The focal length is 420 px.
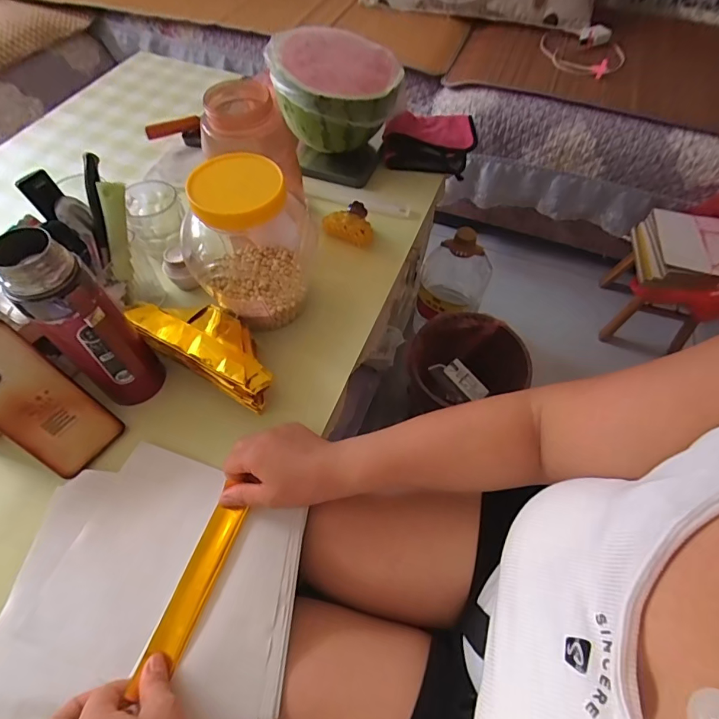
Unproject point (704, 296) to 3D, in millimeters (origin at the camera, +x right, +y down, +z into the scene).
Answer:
(727, -134, 884)

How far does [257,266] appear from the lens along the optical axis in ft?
1.76

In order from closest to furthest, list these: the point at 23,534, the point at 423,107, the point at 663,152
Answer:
1. the point at 23,534
2. the point at 663,152
3. the point at 423,107

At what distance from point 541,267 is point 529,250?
66mm

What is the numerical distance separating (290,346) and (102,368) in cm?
20.7

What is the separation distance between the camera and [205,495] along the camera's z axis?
439 mm

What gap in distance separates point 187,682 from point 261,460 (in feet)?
0.60

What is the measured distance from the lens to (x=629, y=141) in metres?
0.96

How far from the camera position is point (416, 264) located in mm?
892

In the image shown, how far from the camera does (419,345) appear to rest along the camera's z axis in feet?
2.66

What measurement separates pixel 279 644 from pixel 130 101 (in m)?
0.98

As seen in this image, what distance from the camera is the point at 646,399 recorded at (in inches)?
11.66

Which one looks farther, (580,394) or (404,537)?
(404,537)

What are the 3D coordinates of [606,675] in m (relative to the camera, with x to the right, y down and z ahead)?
(0.133, 0.169, 0.229)

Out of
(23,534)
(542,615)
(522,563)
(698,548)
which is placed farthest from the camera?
(23,534)

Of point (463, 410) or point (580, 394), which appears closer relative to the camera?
point (580, 394)

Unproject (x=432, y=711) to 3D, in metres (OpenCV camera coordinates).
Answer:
(0.073, 0.348, 0.424)

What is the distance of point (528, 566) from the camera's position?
0.30m

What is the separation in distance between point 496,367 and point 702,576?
674mm

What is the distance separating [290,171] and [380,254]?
16.8 centimetres

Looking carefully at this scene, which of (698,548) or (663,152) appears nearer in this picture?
(698,548)

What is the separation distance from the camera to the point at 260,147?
1.649 ft

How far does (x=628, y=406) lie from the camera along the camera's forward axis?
1.008 feet
